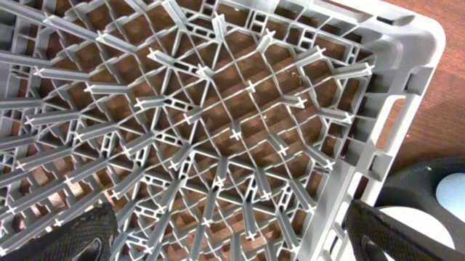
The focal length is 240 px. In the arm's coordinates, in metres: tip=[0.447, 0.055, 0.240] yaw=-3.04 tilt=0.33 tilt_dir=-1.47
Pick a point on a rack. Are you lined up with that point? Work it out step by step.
Rack: at (218, 130)
Where the gripper would land: (232, 134)
Gap right in the image ≈ -0.020 m
Gap up in the image ≈ 0.004 m
Image right, in the arm's axes = (cos(yaw), sin(yaw)) = (cos(-3.04), sin(-3.04)) = (-0.995, -0.101)
Image up, in the arm's axes = (-sin(yaw), cos(yaw)) = (0.101, -0.995)
Move = gap right · image right + gap up · image up = -0.020 · (-0.995, -0.101) + 0.004 · (0.101, -0.995) = (0.020, -0.002) m
Target = tip + move = (0.447, 0.055) + (0.020, -0.002) = (0.467, 0.053) m
Distance to move = √(0.020² + (-0.002)²) = 0.02010 m
Lined up (within 0.02 m)? 0.02010 ≥ 0.02, so no
